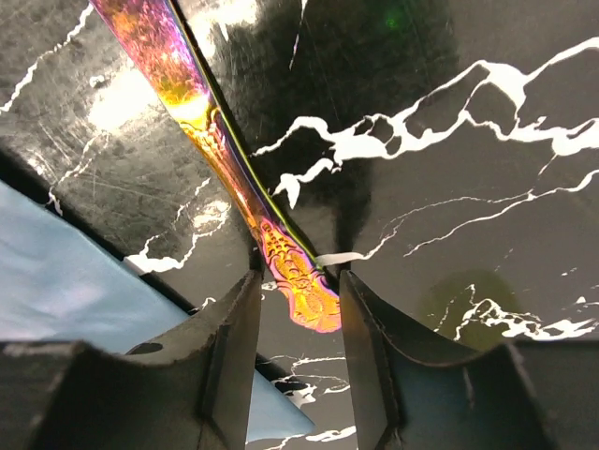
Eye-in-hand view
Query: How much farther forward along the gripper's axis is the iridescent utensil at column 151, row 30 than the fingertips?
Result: The approach depth from the fingertips to the iridescent utensil at column 151, row 30 is about 2 cm.
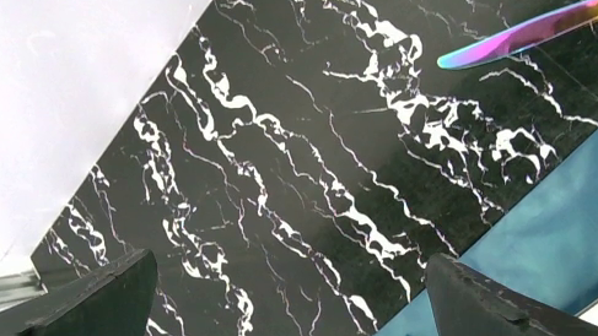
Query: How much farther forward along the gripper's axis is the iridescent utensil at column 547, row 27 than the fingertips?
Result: The approach depth from the fingertips to the iridescent utensil at column 547, row 27 is about 25 cm.
